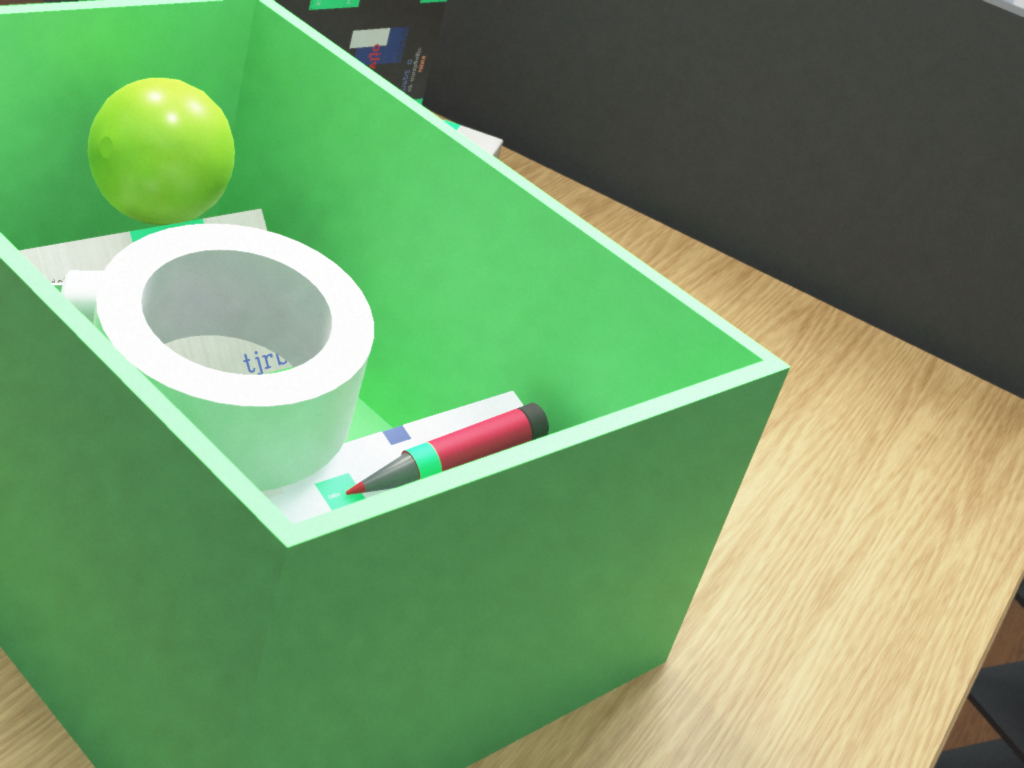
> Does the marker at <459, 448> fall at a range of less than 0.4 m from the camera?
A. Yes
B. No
B
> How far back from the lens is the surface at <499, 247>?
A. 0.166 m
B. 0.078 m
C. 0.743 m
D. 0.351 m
C
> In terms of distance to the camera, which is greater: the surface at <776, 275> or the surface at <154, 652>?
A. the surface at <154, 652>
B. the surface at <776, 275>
B
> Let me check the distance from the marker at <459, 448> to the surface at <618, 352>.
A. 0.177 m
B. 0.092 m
B
